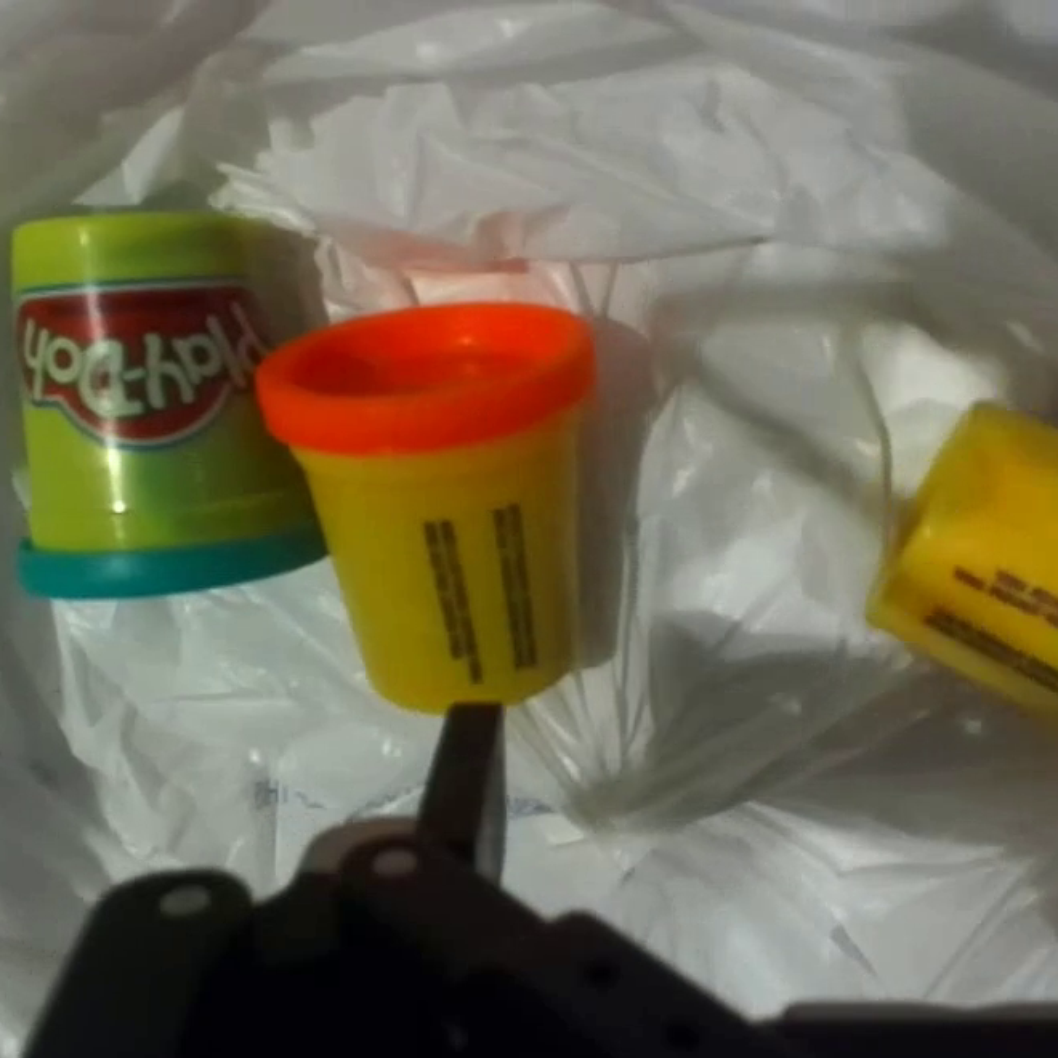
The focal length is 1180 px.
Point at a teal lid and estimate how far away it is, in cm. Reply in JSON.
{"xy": [201, 566], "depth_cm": 17.8}
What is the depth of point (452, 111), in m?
0.171
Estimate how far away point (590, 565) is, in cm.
20.6
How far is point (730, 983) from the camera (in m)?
0.233
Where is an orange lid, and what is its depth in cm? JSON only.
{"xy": [436, 355], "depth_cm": 18.3}
